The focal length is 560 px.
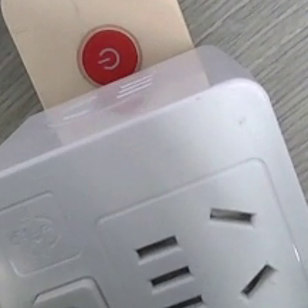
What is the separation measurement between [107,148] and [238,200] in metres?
0.02

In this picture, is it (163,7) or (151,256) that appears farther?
(163,7)

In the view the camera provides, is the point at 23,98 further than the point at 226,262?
Yes

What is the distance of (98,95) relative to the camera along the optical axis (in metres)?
0.14

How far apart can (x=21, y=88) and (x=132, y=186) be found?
0.10 m

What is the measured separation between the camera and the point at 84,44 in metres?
0.15

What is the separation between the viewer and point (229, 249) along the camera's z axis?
0.10 m

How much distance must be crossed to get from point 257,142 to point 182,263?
0.081 feet

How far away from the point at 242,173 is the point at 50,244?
35 mm

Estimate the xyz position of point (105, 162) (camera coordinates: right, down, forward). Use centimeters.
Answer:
(-0.8, 0.1, 9.2)

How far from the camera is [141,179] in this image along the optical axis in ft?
0.30

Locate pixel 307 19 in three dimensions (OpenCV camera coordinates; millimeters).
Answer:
(49, -43, 177)

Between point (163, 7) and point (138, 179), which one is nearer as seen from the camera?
point (138, 179)

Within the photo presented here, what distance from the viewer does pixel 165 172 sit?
3.64 inches

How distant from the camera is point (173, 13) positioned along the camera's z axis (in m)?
0.15

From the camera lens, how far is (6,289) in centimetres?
9.8

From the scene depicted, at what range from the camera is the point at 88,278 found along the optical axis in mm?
97
